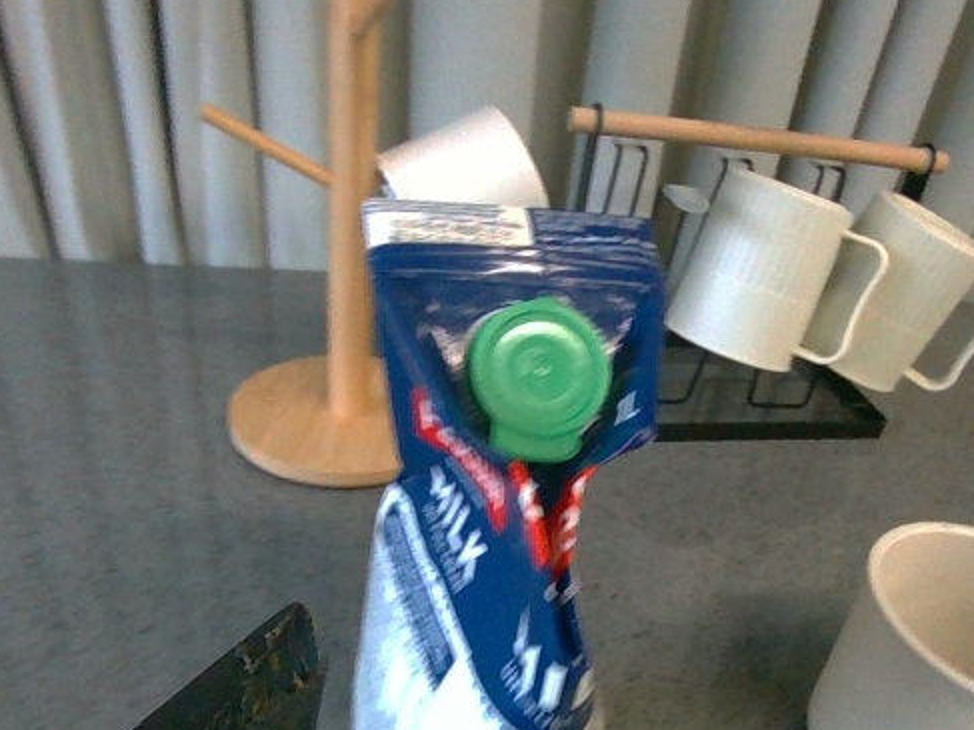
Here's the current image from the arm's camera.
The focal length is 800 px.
The end effector reaches the milk near [499, 635] with its fingertips after moving 2 centimetres left, 5 centimetres down and 6 centimetres forward.
